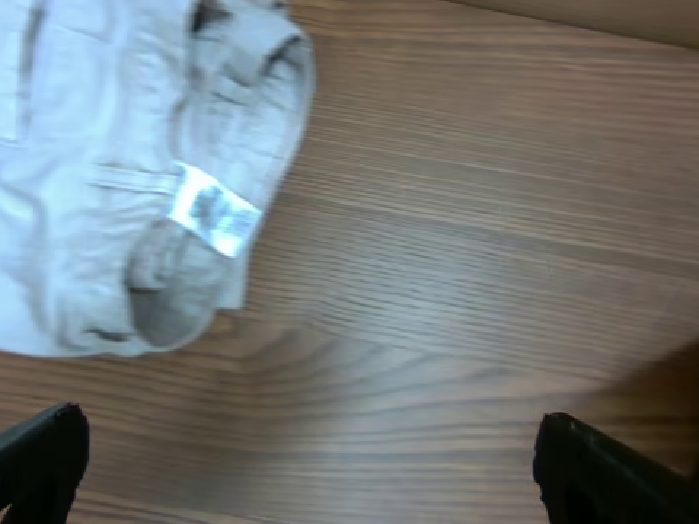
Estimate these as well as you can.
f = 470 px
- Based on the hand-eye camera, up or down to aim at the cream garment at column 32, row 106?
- Up
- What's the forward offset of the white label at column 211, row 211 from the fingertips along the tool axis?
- Approx. 8.1 in
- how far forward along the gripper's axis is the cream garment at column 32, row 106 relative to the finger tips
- Approx. 8.1 in
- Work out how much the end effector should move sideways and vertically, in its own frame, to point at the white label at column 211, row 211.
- Left 2.5 in; down 1.1 in
